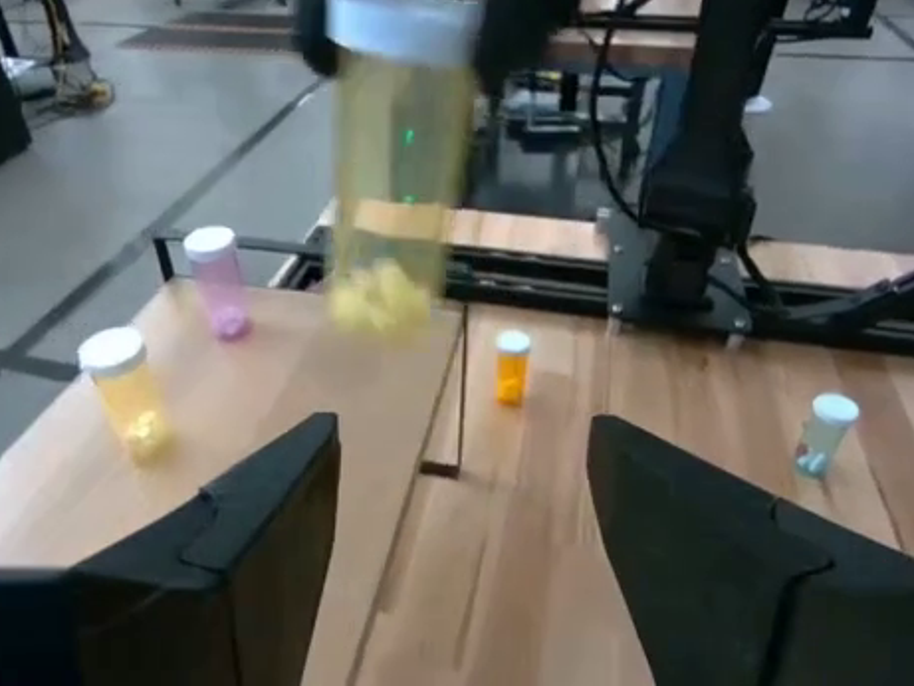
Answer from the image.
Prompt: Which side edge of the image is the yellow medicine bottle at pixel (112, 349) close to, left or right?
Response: left

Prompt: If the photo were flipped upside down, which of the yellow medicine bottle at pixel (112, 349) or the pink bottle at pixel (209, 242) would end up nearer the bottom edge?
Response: the pink bottle

